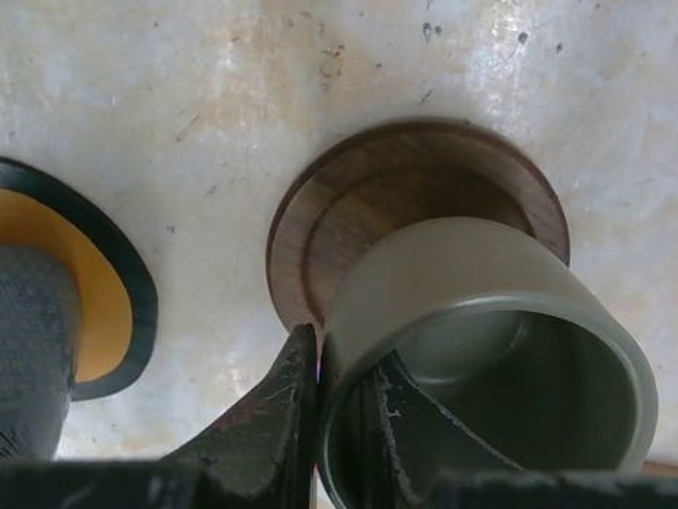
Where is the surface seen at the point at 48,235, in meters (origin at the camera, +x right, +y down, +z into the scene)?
(-0.085, -0.006, 0.188)

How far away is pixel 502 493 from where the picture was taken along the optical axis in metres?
0.033

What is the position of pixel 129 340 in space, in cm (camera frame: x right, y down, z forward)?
(-6.7, 2.8, 20.5)

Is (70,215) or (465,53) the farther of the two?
(70,215)

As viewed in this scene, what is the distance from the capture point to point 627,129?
17.1cm

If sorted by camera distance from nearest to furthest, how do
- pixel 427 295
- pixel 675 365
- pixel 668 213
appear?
pixel 427 295 → pixel 668 213 → pixel 675 365

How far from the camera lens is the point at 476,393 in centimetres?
18.0

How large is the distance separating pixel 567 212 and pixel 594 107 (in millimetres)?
32

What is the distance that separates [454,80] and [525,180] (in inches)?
1.35

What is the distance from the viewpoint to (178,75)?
0.166 metres

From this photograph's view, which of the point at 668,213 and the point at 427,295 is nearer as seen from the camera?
the point at 427,295

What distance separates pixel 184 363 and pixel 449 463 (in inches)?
6.04

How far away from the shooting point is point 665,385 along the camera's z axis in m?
0.215

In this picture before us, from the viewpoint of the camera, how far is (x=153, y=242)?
0.191 m

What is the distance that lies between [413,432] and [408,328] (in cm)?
3.0

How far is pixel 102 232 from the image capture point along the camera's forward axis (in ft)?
0.617

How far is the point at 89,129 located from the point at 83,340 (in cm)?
7.1

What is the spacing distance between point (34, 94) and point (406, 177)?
0.102 metres

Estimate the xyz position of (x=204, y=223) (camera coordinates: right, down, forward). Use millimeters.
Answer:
(-39, -9, 188)

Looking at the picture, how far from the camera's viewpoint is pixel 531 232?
0.182m

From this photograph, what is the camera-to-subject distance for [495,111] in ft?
0.556

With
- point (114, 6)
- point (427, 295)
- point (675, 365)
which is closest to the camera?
point (427, 295)

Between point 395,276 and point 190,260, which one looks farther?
point 190,260
